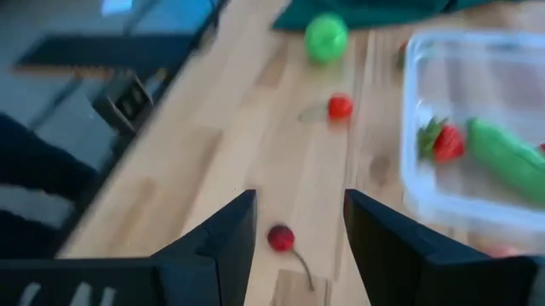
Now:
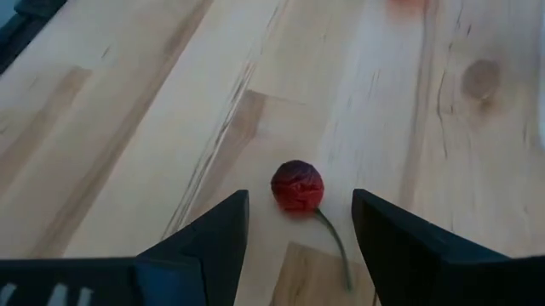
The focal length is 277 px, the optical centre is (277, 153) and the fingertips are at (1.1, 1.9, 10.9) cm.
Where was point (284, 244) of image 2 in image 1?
[276, 270]
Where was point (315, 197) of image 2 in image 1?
[291, 243]
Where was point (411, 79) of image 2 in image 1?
[341, 171]
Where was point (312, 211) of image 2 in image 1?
[289, 250]
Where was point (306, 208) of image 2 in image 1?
[287, 249]
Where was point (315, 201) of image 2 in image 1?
[291, 245]
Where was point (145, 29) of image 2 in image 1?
[186, 152]
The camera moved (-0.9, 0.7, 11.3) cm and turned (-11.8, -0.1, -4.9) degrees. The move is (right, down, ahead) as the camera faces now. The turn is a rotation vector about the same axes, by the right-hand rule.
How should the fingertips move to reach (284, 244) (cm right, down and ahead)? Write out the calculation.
Same point in image 1: (276, 270)
Lens distortion: small
Without the rotation = (276, 270) rotated by (11.8, 0.1, 4.9) degrees = (269, 207)
Disparity in y = 207 - 244 = -37 px
Pixels from centre = 207 - 153 = 54 px
Depth = (focal length * move down - pixels from centre * move ahead) / disparity = (277 * 0.7 - 54 * 11.3) / (-37) = (193.9 - 610.2) / (-37) = -416.3 / (-37) = 11.3 cm
Right of the camera = (x - centre x) * depth / focal length = (284 - 277) * 11.3 / 277 = 0.3 cm
Down from the camera = (y - centre y) * depth / focal length = (244 - 153) * 11.3 / 277 = 3.7 cm
Offset = (right, down, depth) - fingertips = (0.3, 3.7, 11.3) - (1.1, 1.9, 10.9) = (-0.8, 1.8, 0.4) cm
Between the fingers? no
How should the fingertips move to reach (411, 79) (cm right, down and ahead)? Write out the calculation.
Same point in image 1: (341, 171)
Lens distortion: small
Without the rotation = (341, 171) rotated by (11.8, 0.1, 4.9) degrees = (343, 119)
Disparity in x = 343 - 411 = -68 px
Pixels from centre = 343 - 277 = 66 px
Depth = (focal length * move right - pixels from centre * move ahead) / disparity = (277 * (-0.9) - 66 * 11.3) / (-68) = (-249.3 - 745.8) / (-68) = -995.1 / (-68) = 14.6 cm
Right of the camera: about 7.2 cm
Down from the camera: about -4.0 cm
Offset = (right, down, depth) - fingertips = (7.2, -4.0, 14.6) - (1.1, 1.9, 10.9) = (6.1, -5.9, 3.7) cm
Between the fingers? no
